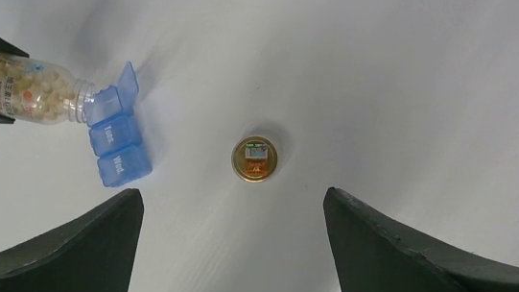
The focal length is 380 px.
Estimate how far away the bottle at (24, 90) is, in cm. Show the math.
Actual size ≈ 4.8 cm
Endpoints: (18, 119), (31, 59)
Size in the image = √((31 - 18)² + (119 - 59)²) = 61 px
Distance from the camera = focal length × actual size / size in the image = 380 × 4.8 / 61 = 29.9 cm
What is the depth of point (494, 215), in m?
0.264
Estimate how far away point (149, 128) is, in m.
0.343
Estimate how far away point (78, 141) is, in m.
0.363
